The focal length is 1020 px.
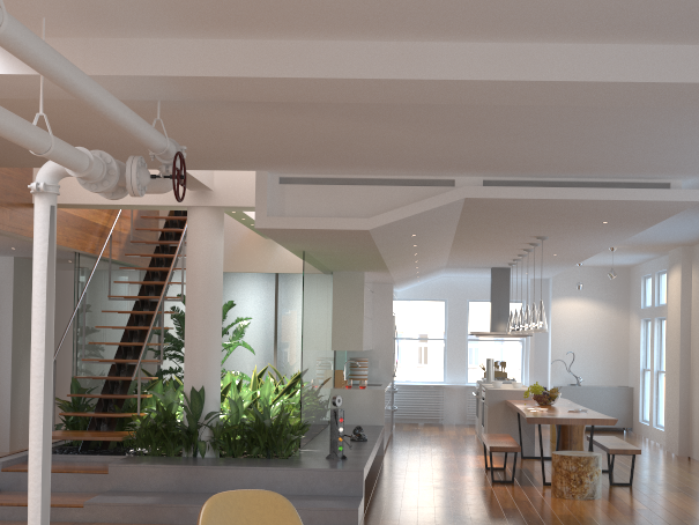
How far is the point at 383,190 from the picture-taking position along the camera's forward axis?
8038mm

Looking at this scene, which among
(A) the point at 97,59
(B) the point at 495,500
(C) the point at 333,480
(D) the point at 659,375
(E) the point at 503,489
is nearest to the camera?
(A) the point at 97,59

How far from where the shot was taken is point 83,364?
1095 centimetres

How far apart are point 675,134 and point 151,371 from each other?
8792 millimetres

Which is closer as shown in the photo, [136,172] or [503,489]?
[136,172]

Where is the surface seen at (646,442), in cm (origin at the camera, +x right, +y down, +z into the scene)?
(434, 262, 1467)

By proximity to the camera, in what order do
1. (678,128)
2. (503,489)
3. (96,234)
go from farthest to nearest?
(96,234) > (503,489) > (678,128)

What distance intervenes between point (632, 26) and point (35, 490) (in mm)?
3516

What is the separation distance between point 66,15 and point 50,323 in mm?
1508

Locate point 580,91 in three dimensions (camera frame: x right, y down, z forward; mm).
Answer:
(1104, -812, 4902)

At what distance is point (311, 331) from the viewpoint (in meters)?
10.5

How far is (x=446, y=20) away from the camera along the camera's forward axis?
14.6 feet

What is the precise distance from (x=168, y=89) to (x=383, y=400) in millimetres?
7997

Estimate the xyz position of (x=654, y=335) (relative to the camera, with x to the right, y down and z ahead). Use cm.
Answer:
(454, 109, 1502)

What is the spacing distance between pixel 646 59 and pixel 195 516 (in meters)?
4.87

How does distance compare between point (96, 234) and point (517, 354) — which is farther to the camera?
point (517, 354)

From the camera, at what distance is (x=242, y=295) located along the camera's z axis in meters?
13.5

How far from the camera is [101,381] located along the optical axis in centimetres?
1152

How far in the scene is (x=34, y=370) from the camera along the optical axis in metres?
5.04

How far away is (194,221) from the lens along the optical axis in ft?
30.1

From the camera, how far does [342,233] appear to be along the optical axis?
26.8ft

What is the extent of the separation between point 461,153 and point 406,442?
7.90 meters

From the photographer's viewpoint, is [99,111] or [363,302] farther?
[363,302]
